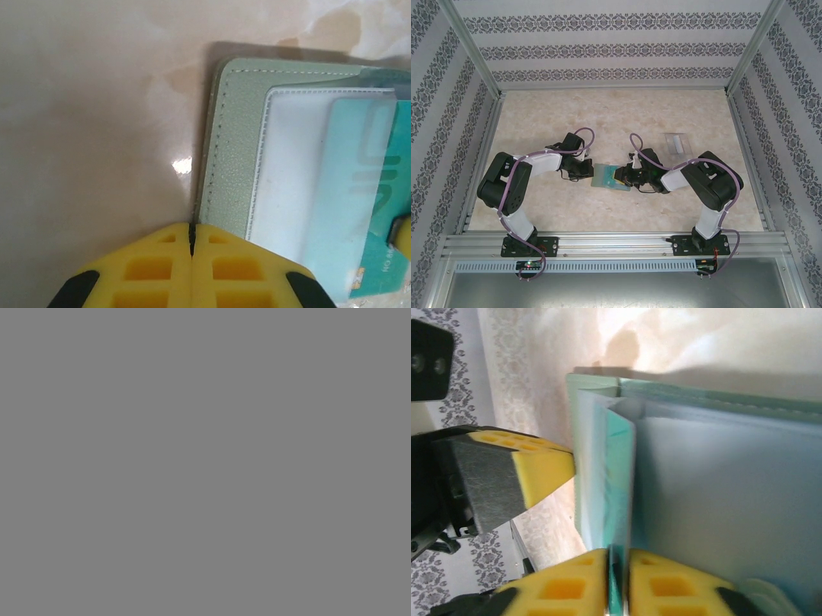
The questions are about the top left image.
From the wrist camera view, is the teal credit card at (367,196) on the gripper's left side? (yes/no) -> no
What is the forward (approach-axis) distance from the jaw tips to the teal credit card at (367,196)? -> approximately 2.0 cm
